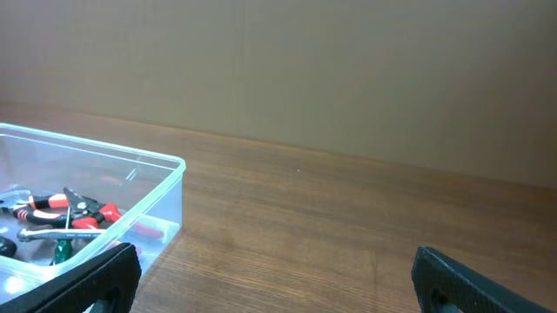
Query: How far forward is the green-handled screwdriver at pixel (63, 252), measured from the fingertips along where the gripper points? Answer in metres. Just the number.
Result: 0.157
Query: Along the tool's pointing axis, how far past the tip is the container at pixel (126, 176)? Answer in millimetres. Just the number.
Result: 253
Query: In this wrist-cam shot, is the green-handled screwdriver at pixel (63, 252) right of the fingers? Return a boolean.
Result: false
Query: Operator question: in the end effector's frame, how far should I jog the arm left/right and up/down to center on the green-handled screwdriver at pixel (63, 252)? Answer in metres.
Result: 0.230 to the left, 0.149 down
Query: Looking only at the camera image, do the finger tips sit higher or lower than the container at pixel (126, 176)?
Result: lower
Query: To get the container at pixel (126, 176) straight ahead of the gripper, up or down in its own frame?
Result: down
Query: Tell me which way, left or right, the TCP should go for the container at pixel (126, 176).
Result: left
